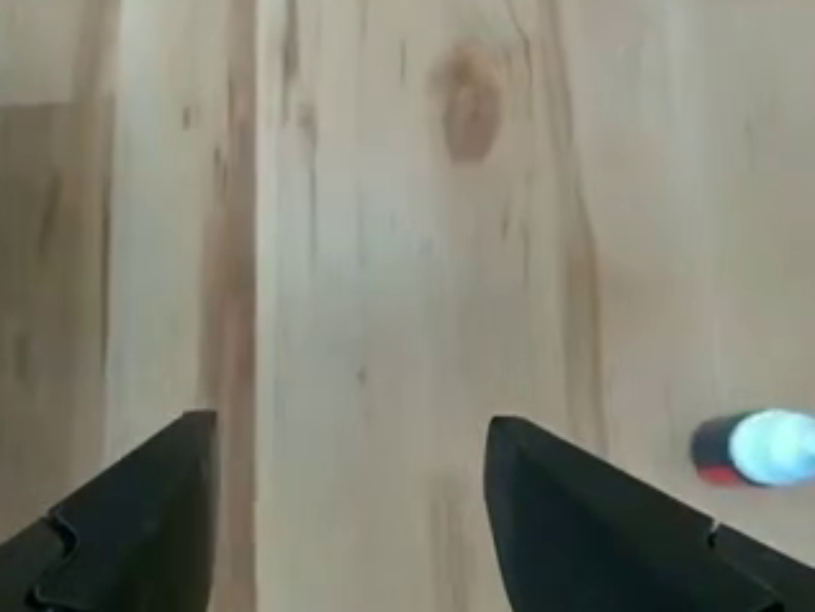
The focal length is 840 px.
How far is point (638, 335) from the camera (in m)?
0.236
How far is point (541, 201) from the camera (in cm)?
24.6
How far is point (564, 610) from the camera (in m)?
0.084
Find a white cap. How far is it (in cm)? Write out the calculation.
Location: (785, 446)
Edges: (782, 410), (782, 484)
Size in pixels = 484 - 410 = 74 px
True size ≈ 1.7 cm
Depth = focal length × true size / size in pixels = 840 × 1.7 / 74 = 19.3 cm
